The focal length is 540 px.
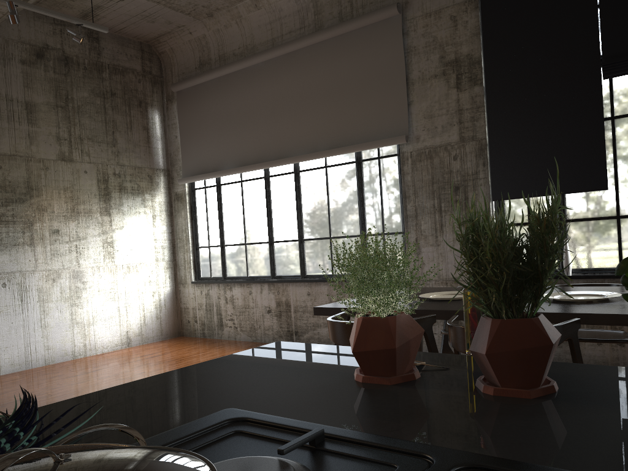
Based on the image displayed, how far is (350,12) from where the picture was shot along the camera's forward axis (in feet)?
24.3

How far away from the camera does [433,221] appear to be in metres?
6.84

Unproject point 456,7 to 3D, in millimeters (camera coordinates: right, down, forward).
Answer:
(1710, -2949, 6517)

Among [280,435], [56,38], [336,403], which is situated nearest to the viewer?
[280,435]

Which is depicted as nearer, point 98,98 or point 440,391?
point 440,391

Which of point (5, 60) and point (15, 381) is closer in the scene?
point (15, 381)

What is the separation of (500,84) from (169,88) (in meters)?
6.00

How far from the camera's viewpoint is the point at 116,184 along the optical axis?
29.6 feet

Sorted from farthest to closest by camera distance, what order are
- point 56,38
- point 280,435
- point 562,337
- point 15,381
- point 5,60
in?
point 56,38 > point 5,60 > point 15,381 > point 562,337 > point 280,435

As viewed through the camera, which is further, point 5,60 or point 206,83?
point 206,83

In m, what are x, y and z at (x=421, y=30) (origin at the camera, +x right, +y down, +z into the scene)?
(1.35, -2.79, 6.81)

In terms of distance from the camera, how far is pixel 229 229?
9.20 m

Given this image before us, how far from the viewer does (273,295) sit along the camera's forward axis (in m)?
8.53

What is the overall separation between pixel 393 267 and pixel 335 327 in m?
2.78

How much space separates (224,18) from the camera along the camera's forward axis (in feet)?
28.3

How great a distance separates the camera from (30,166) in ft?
25.9

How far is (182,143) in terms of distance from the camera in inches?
378

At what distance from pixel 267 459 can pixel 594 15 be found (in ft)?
21.1

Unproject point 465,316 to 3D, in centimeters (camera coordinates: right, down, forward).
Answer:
(32, 14, 116)

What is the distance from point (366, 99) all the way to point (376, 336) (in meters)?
6.72

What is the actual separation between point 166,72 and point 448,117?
5581 mm

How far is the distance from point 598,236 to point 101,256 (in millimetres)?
7092

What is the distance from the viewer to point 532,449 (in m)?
0.63
